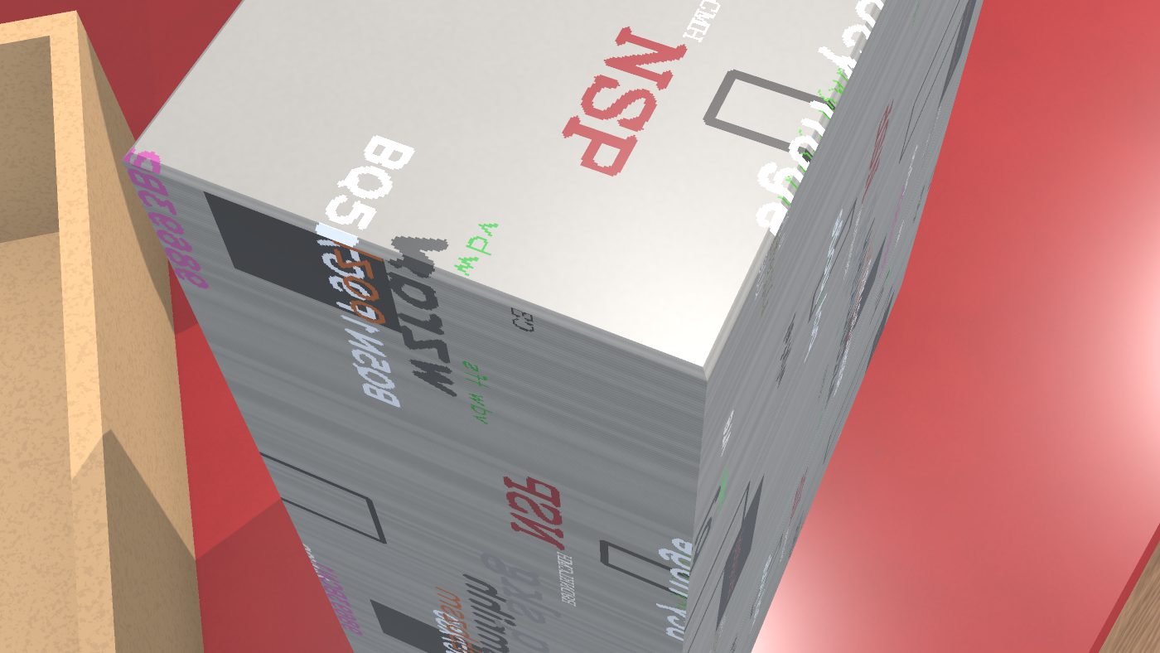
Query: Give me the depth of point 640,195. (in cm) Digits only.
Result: 14.6
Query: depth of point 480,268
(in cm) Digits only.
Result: 14.2
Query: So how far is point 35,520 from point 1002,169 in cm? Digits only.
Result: 26.6
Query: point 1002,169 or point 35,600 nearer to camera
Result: point 35,600
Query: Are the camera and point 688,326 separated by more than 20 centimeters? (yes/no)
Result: no
